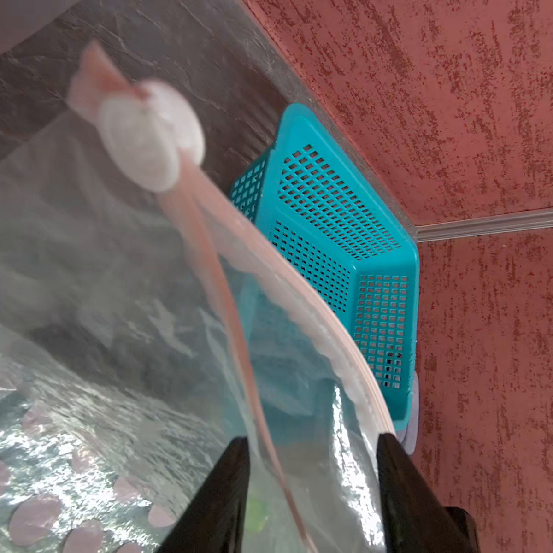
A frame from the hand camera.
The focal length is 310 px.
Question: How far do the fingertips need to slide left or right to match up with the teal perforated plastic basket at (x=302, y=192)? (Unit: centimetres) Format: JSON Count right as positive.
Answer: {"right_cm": -1.2}

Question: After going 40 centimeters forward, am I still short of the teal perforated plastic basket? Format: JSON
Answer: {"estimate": false}

